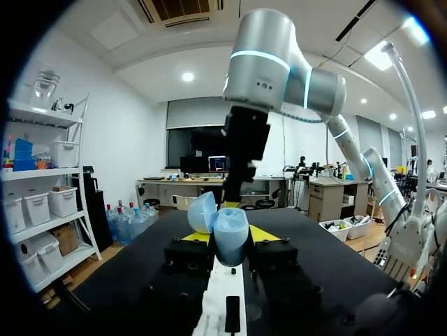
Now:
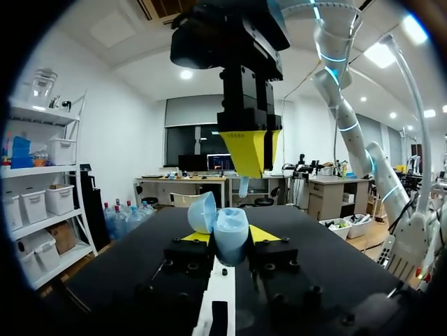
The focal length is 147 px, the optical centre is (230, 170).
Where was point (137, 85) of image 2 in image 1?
[139, 87]
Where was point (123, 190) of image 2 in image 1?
[125, 191]
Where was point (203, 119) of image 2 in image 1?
[205, 121]
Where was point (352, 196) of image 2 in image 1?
[352, 197]
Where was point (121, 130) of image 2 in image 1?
[123, 132]
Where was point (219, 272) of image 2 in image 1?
[228, 272]
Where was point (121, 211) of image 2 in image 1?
[124, 213]
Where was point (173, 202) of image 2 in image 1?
[176, 204]
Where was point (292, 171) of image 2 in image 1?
[292, 173]
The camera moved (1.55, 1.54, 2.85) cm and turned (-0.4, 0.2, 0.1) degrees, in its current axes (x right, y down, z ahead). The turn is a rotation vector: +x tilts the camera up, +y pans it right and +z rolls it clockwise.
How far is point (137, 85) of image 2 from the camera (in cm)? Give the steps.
Same point in image 1: (139, 87)
Lens distortion: too large to triangulate
Depth by eye ≈ 196.6 cm
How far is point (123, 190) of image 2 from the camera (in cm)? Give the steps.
Same point in image 1: (125, 191)
Lens distortion: too large to triangulate
Depth by eye ≈ 197.4 cm
